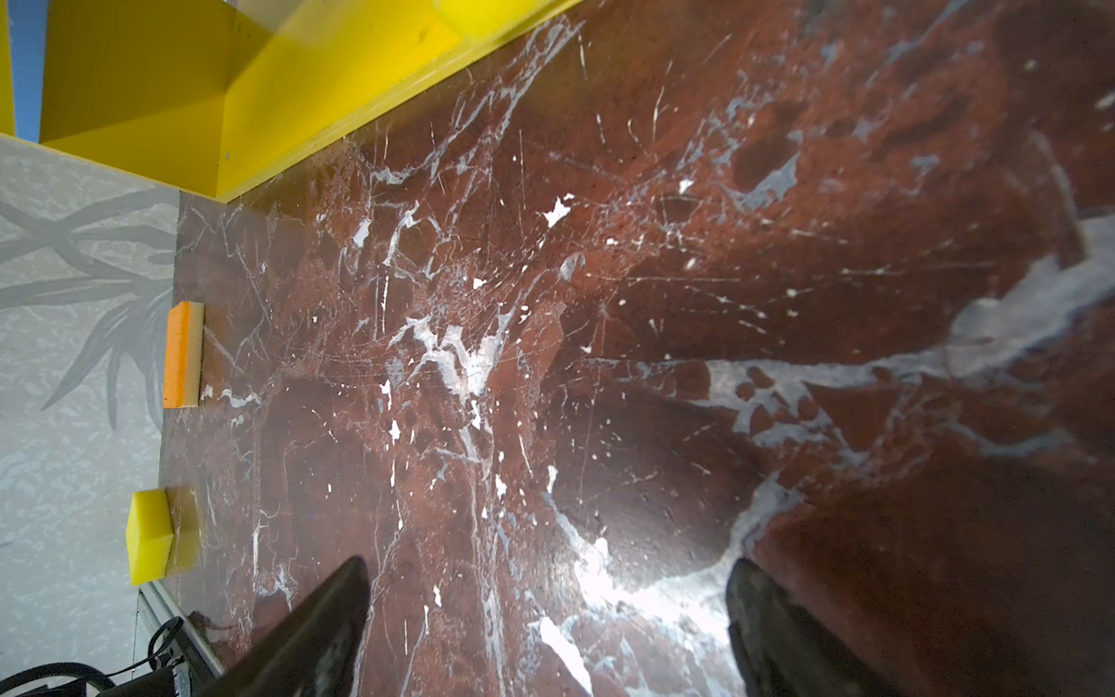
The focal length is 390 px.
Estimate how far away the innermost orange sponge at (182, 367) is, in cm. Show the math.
Real span ~ 11.6 cm
Endpoints: (180, 407), (186, 301)
Span in pixels = sqrt((186 - 180)**2 + (407 - 301)**2) = 106 px
Depth = focal length * real span / span in pixels = 390 * 11.6 / 106 = 42.7 cm
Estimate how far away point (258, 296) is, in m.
0.364
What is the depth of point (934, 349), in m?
0.092
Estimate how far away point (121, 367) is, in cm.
58.6
